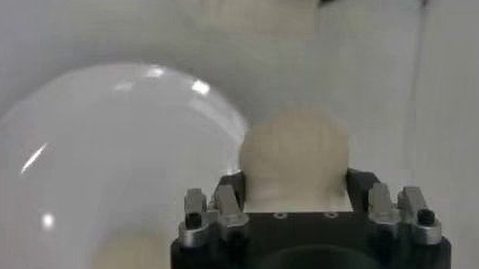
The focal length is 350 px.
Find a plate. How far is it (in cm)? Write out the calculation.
Pixel: (124, 135)
Edges: (41, 89), (123, 229)
Apparent size = √((123 - 41)² + (229 - 89)²) = 162 px
True size ≈ 18.0 cm
Depth = focal length × true size / apparent size = 350 × 18.0 / 162 = 38.9 cm
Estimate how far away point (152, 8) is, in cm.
43.2
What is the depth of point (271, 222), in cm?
15.6
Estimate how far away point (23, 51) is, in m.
0.38
